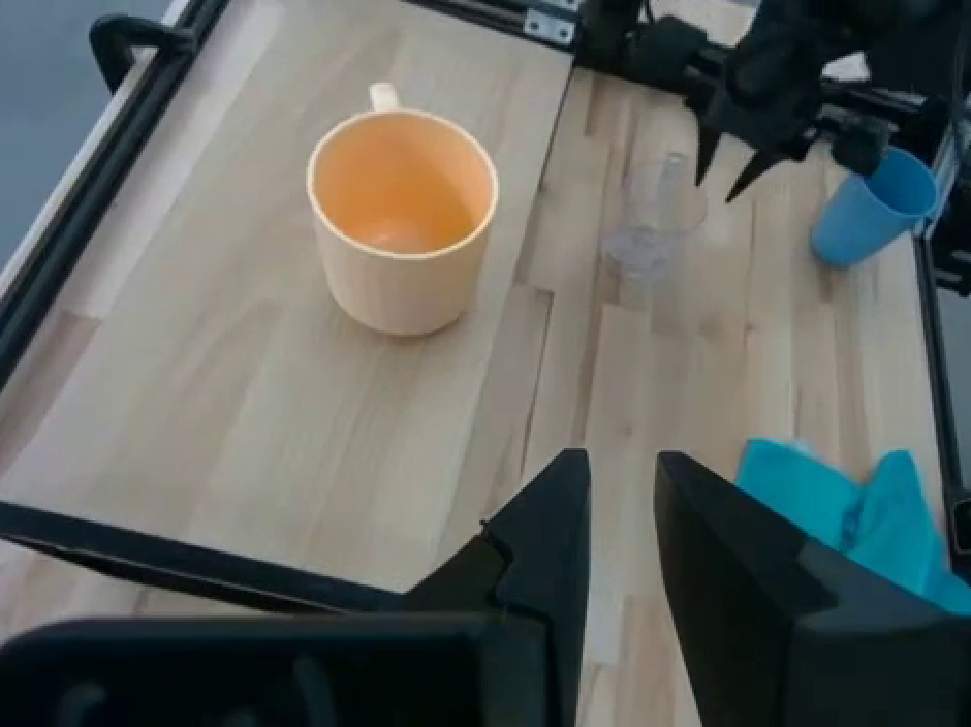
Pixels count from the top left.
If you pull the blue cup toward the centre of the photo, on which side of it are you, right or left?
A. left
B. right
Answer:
A. left
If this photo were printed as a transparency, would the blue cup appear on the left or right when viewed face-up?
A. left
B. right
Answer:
B. right
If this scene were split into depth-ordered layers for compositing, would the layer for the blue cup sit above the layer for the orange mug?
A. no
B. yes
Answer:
A. no
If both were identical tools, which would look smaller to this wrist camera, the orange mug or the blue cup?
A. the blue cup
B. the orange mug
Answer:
A. the blue cup
